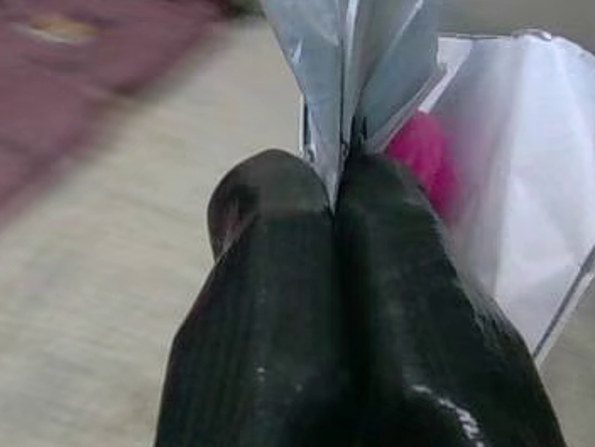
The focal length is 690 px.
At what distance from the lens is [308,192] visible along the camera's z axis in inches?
3.32

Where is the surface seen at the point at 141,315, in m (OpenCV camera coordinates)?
(-0.128, 0.074, 0.564)

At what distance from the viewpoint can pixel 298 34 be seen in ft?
0.324

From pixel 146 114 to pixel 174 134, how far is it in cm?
7.0

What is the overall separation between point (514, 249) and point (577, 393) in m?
0.452

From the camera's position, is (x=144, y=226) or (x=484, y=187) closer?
(x=484, y=187)

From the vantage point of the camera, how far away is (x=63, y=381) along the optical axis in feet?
1.645

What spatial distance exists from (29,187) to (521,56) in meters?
0.682

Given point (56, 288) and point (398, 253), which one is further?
point (56, 288)

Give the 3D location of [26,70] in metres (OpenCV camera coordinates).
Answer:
(-0.380, -0.213, 0.925)

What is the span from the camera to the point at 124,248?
64.1 cm

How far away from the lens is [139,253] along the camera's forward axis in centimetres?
63.4

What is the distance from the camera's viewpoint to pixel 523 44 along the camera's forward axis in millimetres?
111

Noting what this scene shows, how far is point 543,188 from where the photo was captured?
110 millimetres

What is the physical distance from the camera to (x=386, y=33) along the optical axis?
10.5 cm

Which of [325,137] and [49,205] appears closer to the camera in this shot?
[325,137]

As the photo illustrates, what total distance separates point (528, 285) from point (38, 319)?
1.681 ft
